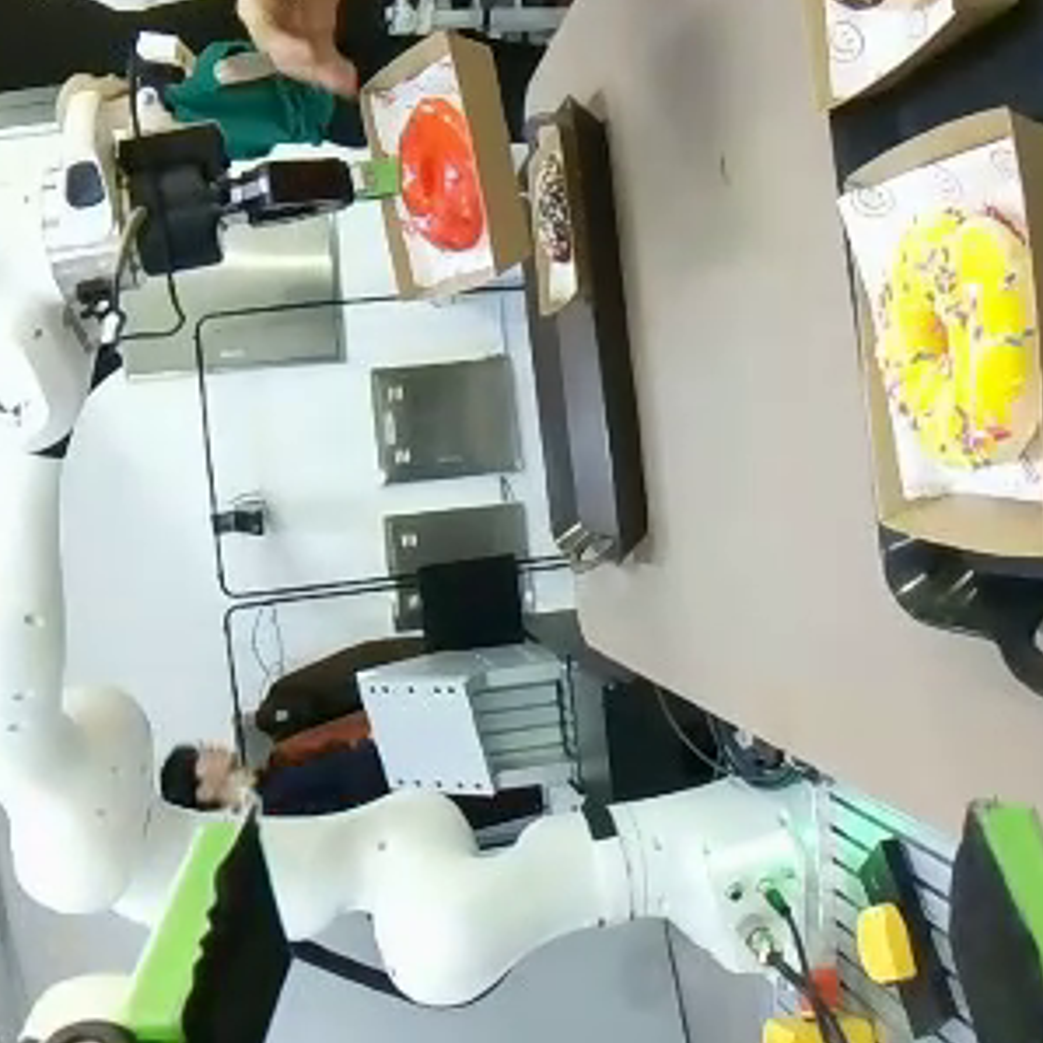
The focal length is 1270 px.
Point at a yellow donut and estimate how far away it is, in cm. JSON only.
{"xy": [960, 372], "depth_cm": 43.1}
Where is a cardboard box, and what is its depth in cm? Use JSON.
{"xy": [449, 64], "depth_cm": 67.4}
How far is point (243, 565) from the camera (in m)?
4.30
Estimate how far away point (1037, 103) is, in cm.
41.2
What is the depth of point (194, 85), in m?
2.76
